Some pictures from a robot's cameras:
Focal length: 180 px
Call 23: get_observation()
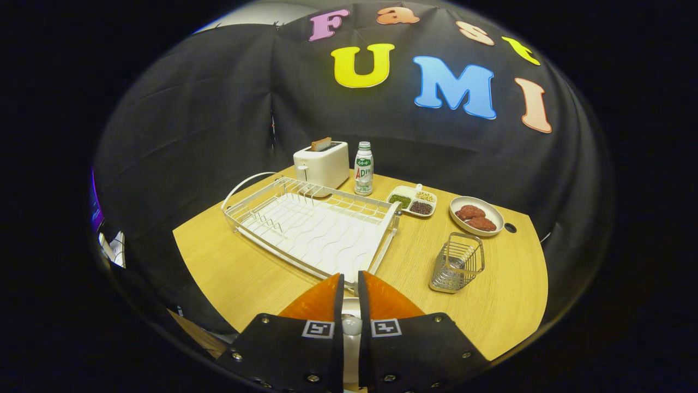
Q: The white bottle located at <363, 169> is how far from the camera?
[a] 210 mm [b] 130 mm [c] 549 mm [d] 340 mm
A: [c]
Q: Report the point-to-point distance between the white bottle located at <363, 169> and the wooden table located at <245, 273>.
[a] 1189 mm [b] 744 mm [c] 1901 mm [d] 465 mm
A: [d]
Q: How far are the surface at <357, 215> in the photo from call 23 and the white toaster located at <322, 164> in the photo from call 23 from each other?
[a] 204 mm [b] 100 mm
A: [a]
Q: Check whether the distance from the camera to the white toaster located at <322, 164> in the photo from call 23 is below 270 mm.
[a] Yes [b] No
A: [b]
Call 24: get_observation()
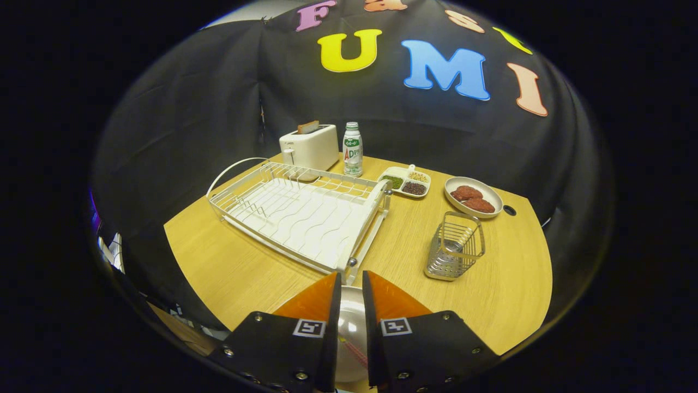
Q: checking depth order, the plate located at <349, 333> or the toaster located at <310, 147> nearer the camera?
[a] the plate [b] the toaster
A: [a]
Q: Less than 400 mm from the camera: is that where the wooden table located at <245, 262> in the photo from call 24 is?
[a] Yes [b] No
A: [a]
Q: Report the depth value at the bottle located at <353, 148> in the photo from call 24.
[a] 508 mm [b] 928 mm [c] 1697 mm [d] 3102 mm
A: [a]
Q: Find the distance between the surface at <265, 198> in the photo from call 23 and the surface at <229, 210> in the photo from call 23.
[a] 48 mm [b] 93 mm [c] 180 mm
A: [c]
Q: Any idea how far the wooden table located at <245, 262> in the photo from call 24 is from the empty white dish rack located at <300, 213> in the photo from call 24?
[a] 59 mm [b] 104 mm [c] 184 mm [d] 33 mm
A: [c]
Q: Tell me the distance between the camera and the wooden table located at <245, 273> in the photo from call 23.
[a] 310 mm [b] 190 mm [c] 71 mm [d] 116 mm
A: [a]
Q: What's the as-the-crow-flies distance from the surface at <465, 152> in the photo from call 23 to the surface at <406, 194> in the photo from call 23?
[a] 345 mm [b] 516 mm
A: [a]
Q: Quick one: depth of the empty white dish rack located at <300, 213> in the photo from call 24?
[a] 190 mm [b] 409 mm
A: [b]
